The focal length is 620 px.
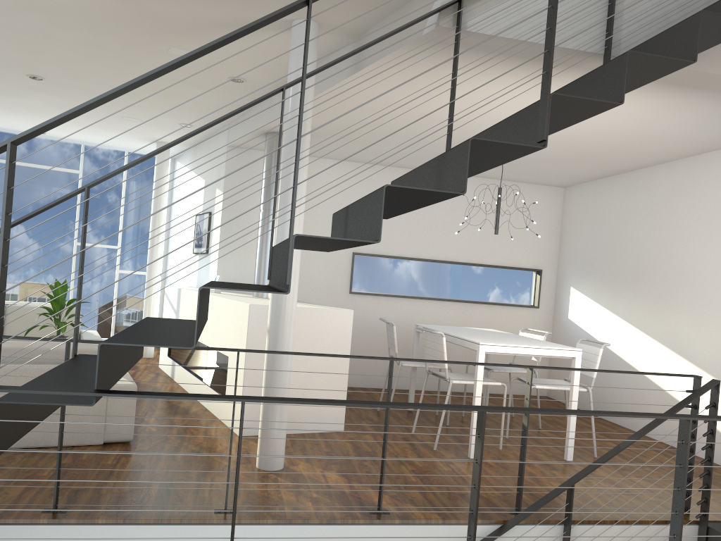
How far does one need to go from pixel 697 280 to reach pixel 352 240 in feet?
12.4

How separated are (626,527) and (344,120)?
3.14m

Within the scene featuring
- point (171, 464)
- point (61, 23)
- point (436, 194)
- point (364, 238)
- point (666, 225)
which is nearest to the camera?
point (436, 194)

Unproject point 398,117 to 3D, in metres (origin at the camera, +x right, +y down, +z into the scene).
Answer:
(0.27, -1.17, 4.34)

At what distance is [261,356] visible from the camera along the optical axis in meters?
4.02

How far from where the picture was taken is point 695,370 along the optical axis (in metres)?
4.54

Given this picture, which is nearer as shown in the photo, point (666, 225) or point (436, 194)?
point (436, 194)

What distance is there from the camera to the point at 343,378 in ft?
14.1

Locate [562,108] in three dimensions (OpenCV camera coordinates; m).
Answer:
(0.66, -0.58, 2.03)

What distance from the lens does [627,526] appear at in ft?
9.90

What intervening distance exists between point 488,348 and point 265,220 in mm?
2205

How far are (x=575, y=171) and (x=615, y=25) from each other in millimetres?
2847

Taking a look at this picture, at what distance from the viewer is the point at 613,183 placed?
18.7 ft

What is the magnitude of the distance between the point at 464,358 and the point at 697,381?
10.8ft

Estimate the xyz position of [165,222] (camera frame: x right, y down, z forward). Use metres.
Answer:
(-2.48, -0.82, 7.95)

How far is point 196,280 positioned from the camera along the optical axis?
6.54 meters

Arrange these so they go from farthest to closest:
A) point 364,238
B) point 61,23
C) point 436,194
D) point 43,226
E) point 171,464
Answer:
point 43,226 > point 61,23 > point 171,464 > point 364,238 > point 436,194

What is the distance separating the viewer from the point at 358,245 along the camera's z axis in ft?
6.53

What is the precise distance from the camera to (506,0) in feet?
9.25

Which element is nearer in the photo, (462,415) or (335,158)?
(462,415)

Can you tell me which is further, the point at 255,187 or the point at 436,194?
the point at 255,187

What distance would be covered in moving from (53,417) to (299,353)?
1619mm

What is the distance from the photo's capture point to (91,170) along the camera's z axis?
24.8ft
